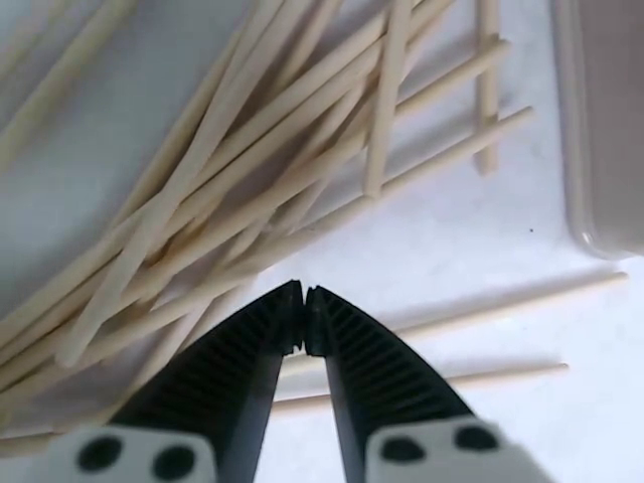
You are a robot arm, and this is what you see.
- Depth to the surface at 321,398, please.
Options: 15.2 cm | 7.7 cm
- 15.2 cm
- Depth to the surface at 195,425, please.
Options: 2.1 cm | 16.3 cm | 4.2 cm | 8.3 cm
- 8.3 cm
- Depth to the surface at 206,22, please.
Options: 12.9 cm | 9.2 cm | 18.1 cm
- 12.9 cm
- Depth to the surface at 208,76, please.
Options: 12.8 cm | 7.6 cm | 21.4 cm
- 12.8 cm
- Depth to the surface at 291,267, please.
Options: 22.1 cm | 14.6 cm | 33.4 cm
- 14.6 cm
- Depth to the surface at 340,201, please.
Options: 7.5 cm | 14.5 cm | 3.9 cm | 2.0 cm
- 14.5 cm
